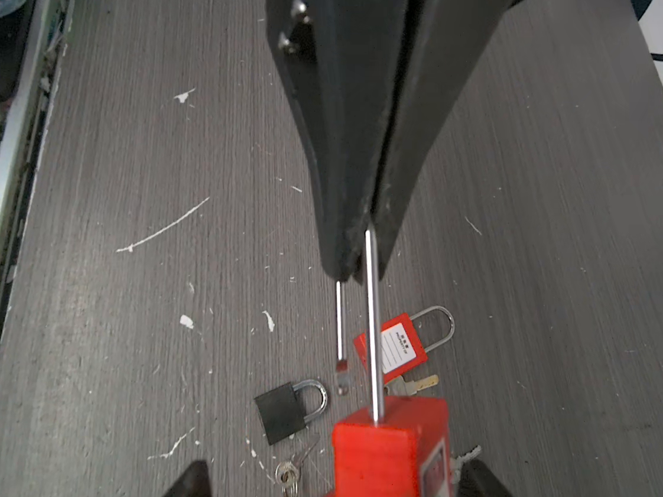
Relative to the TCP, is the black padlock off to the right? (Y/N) N.
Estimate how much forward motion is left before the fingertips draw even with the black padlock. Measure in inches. The black padlock is 5.6 inches ahead.
